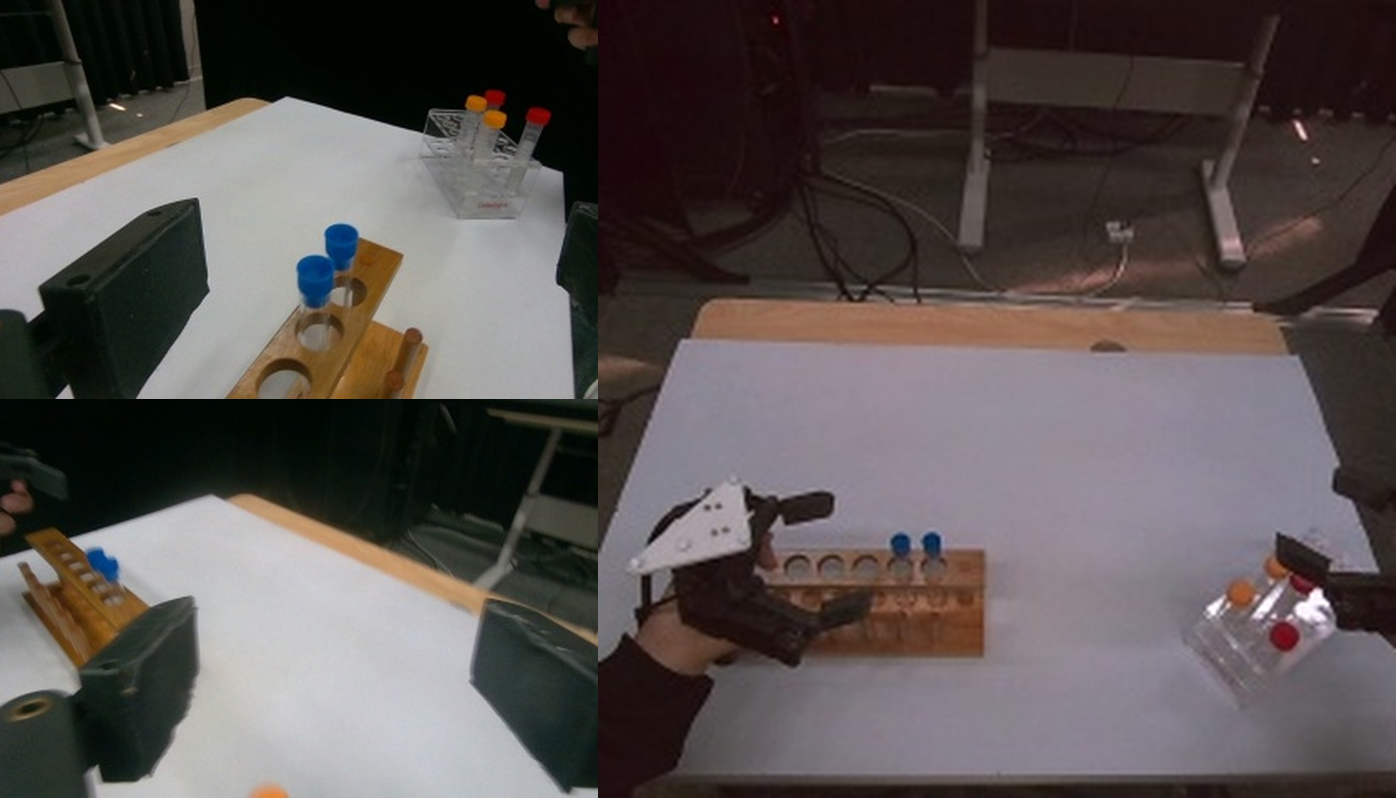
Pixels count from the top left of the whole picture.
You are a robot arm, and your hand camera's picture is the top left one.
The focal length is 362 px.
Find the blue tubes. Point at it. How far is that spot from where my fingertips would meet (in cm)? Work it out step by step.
Where the fingertips would meet: at (377, 223), depth ≈ 11.4 cm
Blue tubes: at (326, 265), depth ≈ 15.6 cm
Ahead = object depth - fingertip depth = 15.6 - 11.4 = 4.2 cm
Right of the fingertips ≈ -1.8 cm
Down from the fingertips ≈ 2.0 cm
Distance = √(ahead² + right² + down²) = √(4.2² + (-1.8)² + 2.0²) = 5.0 cm
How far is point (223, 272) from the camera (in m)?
0.310
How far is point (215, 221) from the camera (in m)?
0.365
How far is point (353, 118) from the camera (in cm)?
64.7
